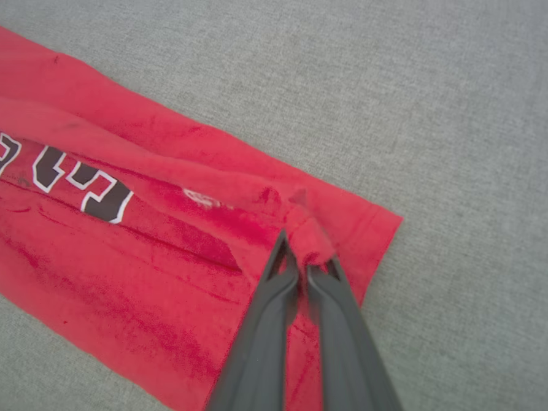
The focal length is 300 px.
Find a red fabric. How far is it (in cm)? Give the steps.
Position in the image: (110, 270)
Edges: (51, 328), (159, 104)
Size in the image = sqrt((159 - 51)**2 + (328 - 104)**2) = 249 px
True size ~ 14.6 cm
Distance = focal length * true size / size in the image = 300 * 14.6 / 249 = 17.6 cm
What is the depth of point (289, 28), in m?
0.208
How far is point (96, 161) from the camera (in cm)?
17.7
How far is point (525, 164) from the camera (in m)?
0.166
